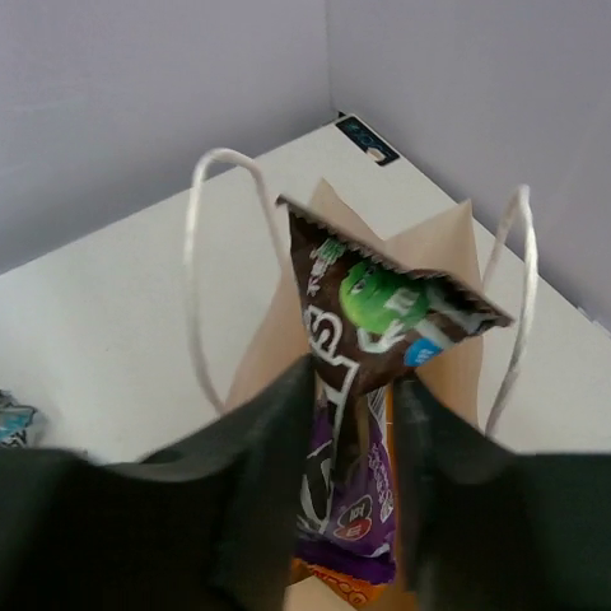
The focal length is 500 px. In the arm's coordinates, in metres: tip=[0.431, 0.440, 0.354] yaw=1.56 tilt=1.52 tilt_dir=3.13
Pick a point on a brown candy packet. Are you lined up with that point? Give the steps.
Brown candy packet: at (373, 299)
Spot straight below the gripper: (352, 368)
Error right in the picture ≈ 0.005 m
Error up in the picture ≈ 0.000 m
Picture right, in the arm's axes = (cos(yaw), sin(yaw)) = (cos(1.56), sin(1.56)) = (0.011, 1.000)
Picture up, in the arm's axes = (-sin(yaw), cos(yaw)) = (-1.000, 0.011)
Move = error right * picture right + error up * picture up = 0.005 * (0.011, 1.000) + 0.000 * (-1.000, 0.011) = (0.000, 0.005) m
Goal = tip + move = (0.431, 0.440) + (0.000, 0.005) = (0.431, 0.445) m
Length of the move = sqrt(0.000^2 + 0.005^2) = 0.005 m
Lined up (within 0.02 m)? 0.005 < 0.02, so yes
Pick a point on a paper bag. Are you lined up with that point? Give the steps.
Paper bag: at (456, 236)
Spot straight below the gripper: (352, 368)
Error right in the picture ≈ 0.052 m
Error up in the picture ≈ 0.116 m
Picture right, in the arm's axes = (cos(yaw), sin(yaw)) = (cos(1.56), sin(1.56)) = (0.011, 1.000)
Picture up, in the arm's axes = (-sin(yaw), cos(yaw)) = (-1.000, 0.011)
Move = error right * picture right + error up * picture up = 0.052 * (0.011, 1.000) + 0.116 * (-1.000, 0.011) = (-0.115, 0.053) m
Goal = tip + move = (0.431, 0.440) + (-0.115, 0.053) = (0.316, 0.493) m
Length of the move = sqrt((-0.115)^2 + 0.053^2) = 0.127 m
Lined up (within 0.02 m)? 0.127 >= 0.02, so no
